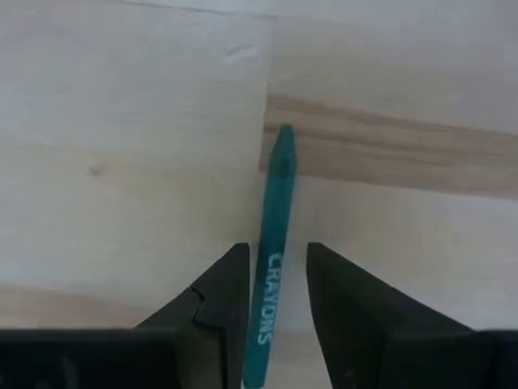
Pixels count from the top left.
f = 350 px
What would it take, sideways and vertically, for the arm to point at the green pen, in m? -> right 0.001 m, up 0.030 m
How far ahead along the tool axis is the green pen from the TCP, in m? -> 0.006 m
